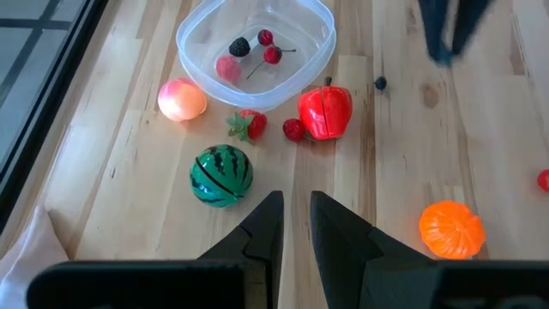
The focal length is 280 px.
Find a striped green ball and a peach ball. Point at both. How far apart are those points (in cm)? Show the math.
Striped green ball: at (221, 175), depth ≈ 25.1 cm
Peach ball: at (183, 99), depth ≈ 31.0 cm
Difference across the image ≈ 9.8 cm
Depth difference = 31.0 − 25.1 = 5.9 cm
Distance = √(difference across the image² + depth difference²) = √(9.8² + 5.9²) = 11.4 cm
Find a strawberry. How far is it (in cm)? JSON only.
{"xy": [249, 126], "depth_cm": 30.5}
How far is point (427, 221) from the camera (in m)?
0.255
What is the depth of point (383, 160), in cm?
30.2
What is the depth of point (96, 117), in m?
0.355
